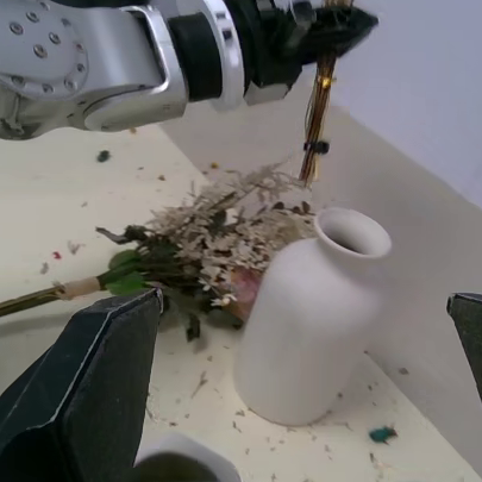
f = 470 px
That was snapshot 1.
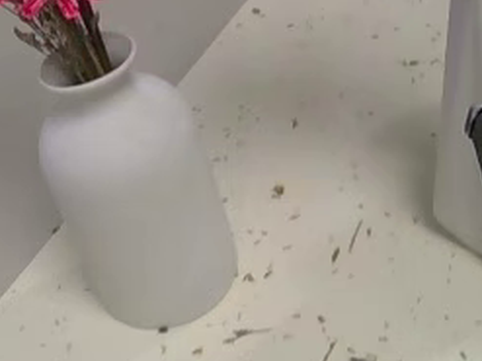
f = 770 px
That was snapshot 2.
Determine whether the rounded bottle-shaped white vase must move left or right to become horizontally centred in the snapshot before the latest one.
Left
